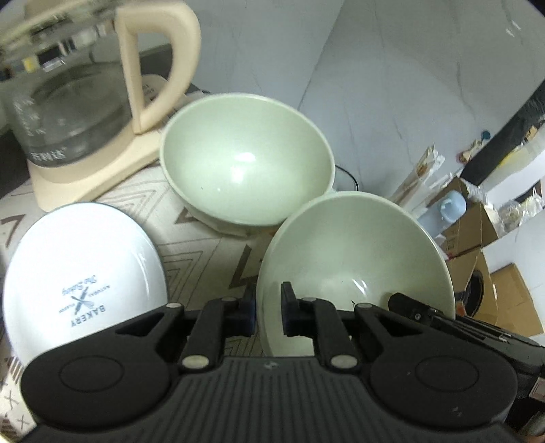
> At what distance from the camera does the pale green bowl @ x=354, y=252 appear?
20.4cm
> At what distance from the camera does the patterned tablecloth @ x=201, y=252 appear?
22.5cm
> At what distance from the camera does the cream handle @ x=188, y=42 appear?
15.7cm
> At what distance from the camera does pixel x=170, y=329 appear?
7.8cm
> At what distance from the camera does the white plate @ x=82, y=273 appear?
18.3cm
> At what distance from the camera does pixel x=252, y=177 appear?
27.5cm
